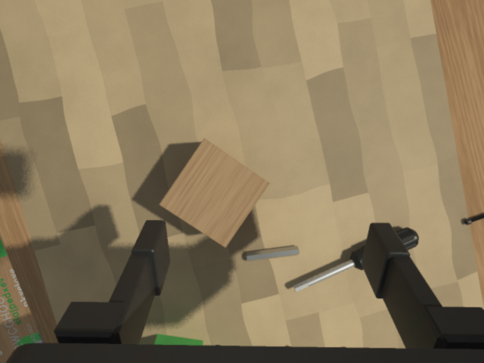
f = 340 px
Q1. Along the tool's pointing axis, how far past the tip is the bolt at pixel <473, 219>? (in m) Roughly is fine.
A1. 0.09

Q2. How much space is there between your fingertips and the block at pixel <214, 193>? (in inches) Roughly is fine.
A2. 2

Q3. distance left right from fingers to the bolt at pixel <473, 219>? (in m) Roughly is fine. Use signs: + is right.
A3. 0.16

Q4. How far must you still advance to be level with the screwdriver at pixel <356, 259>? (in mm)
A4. 60

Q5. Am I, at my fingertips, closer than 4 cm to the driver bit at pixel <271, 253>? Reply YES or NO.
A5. NO

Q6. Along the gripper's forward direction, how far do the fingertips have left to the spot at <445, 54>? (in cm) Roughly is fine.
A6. 13

